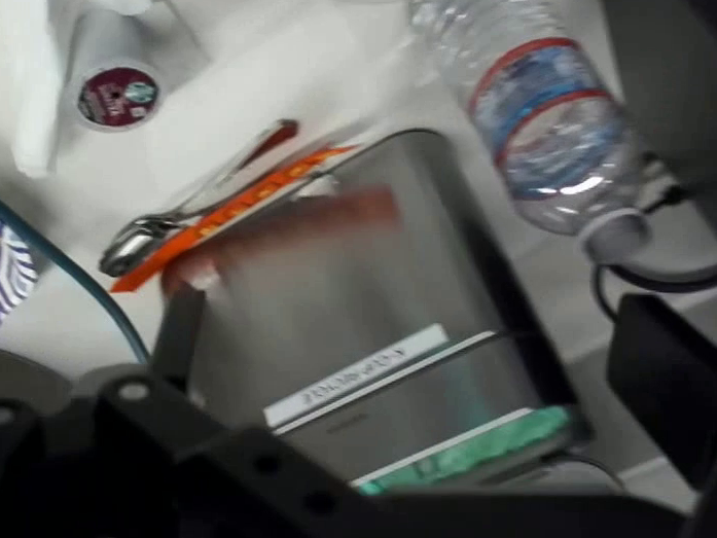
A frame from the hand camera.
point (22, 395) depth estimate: 578 mm
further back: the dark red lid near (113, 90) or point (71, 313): point (71, 313)
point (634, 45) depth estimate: 445 mm
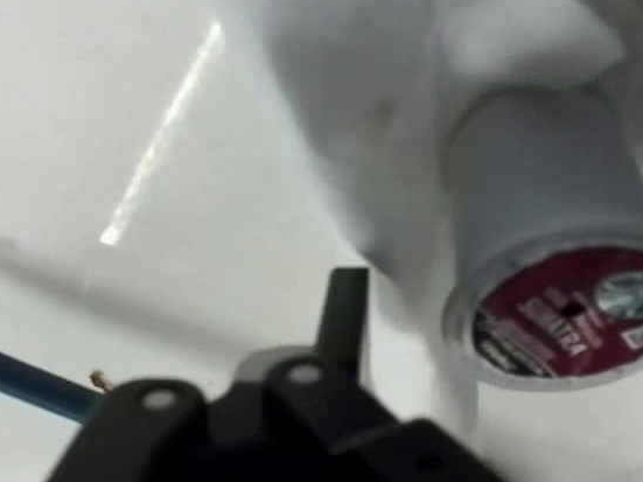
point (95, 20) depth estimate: 166 mm
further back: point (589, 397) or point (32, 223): point (589, 397)
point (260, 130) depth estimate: 183 mm
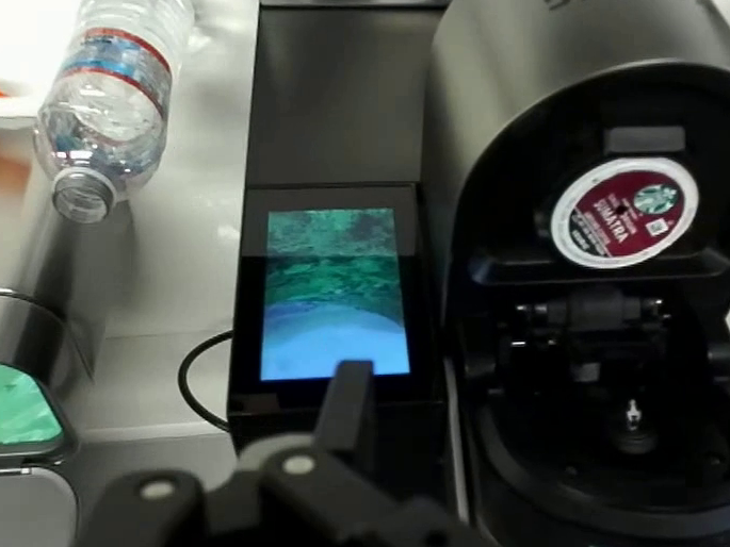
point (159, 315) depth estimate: 705 mm
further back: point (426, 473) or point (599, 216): point (426, 473)
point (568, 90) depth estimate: 229 mm
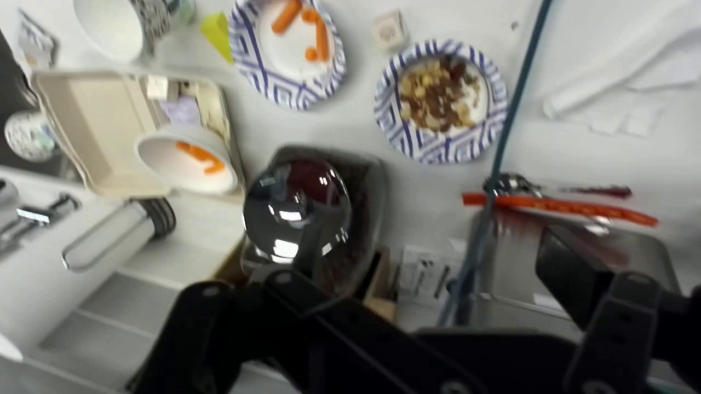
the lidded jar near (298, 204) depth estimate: 451 mm
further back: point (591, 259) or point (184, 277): point (184, 277)
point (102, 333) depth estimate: 722 mm
